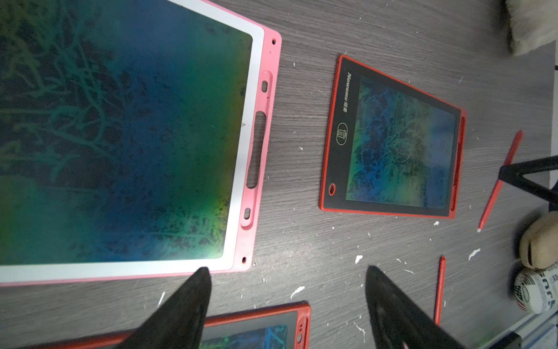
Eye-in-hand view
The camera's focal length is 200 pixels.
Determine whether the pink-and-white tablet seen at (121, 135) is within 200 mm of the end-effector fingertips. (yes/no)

Yes.

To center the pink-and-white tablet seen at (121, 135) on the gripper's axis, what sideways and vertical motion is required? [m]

Left by 0.104 m and up by 0.050 m.

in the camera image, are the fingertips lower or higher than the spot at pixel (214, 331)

Higher.

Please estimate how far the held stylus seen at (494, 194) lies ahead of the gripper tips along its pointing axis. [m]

0.196 m.

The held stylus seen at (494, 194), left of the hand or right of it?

Right.

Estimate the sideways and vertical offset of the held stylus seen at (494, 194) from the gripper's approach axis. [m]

Right by 0.337 m and down by 0.083 m.

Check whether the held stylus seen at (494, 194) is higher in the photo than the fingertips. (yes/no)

Yes.

